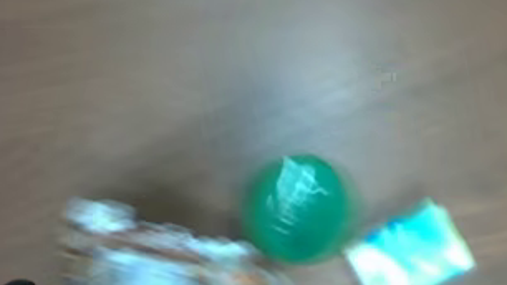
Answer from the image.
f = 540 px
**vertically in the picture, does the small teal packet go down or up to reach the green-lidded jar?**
up

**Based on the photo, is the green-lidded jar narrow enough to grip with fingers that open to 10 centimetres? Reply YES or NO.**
YES

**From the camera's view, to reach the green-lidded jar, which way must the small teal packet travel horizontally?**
left

